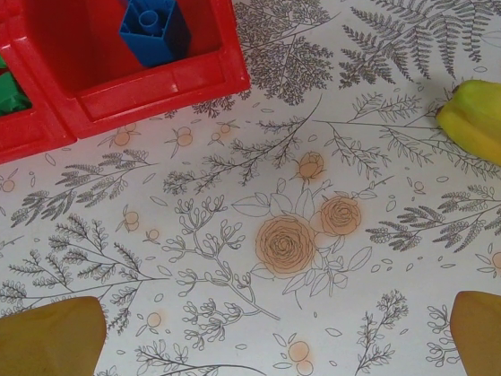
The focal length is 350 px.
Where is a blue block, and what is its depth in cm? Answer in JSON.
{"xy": [155, 31], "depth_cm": 23.3}
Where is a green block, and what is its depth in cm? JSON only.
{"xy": [5, 99], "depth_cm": 23.5}
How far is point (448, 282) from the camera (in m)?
0.218
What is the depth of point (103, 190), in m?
0.248
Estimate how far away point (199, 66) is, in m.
0.219
